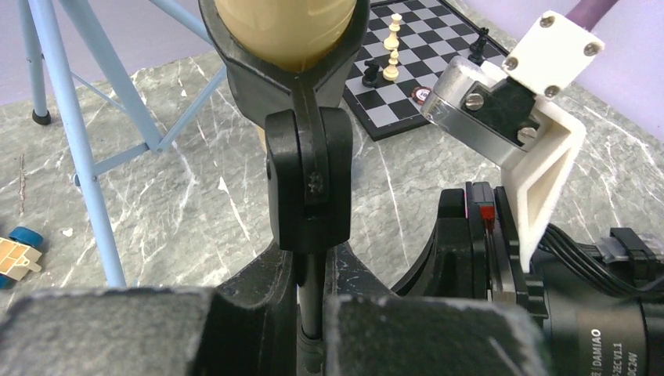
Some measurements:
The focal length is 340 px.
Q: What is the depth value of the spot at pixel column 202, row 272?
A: about 36.2 cm
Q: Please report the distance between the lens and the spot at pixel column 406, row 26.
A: about 61.5 cm
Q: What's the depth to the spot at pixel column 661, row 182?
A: about 45.4 cm
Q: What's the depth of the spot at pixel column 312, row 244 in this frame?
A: about 8.9 cm
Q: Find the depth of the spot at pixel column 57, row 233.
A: about 38.1 cm
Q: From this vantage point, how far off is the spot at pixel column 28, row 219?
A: about 39.0 cm
